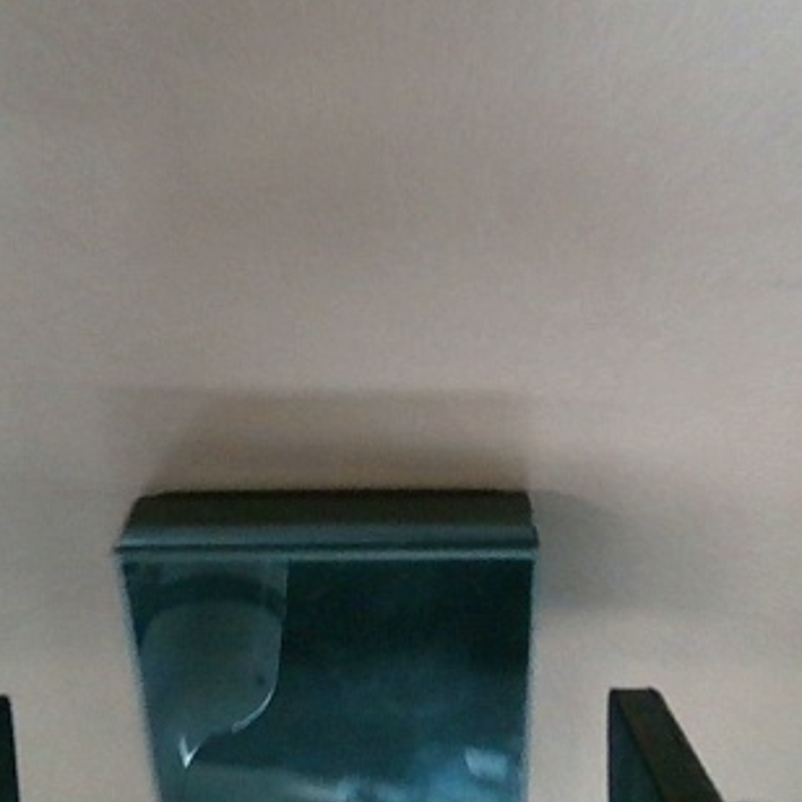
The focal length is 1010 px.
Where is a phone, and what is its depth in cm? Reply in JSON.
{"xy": [337, 680], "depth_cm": 17.0}
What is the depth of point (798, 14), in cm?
13.8
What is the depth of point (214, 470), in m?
0.17
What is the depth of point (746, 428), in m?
0.17
